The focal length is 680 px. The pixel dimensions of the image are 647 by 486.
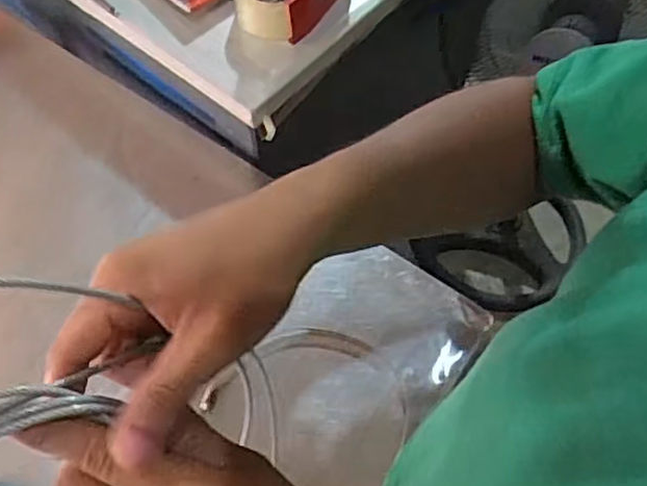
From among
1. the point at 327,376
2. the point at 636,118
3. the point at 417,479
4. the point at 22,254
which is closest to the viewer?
the point at 636,118

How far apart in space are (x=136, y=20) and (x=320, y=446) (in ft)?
1.874

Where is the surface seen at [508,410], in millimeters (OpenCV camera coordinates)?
(107, 96, 416)

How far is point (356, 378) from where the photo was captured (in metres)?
0.765

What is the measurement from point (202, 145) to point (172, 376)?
67.4 cm

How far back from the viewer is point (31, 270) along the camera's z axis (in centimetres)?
83.8

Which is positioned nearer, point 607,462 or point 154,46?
point 607,462

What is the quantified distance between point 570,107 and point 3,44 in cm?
96.7

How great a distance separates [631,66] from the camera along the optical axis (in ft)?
1.144

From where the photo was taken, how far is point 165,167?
2.967 feet

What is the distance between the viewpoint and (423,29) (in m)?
1.067

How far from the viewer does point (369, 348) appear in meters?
0.778

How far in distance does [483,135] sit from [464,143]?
1.5 centimetres

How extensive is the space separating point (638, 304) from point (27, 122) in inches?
34.97

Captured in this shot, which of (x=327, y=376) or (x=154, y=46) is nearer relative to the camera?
(x=327, y=376)

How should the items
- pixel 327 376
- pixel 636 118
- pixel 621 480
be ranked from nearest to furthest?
pixel 621 480 → pixel 636 118 → pixel 327 376

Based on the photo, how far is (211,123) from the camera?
0.909 meters

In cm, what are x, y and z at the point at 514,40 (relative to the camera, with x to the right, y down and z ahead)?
(31.6, -33.8, 111.9)

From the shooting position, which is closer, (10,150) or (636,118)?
(636,118)

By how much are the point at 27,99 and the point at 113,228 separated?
29.5 centimetres

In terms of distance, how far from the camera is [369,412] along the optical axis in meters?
0.748

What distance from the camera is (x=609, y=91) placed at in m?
0.355

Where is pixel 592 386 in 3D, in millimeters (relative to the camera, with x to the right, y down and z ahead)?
(121, 64, 323)
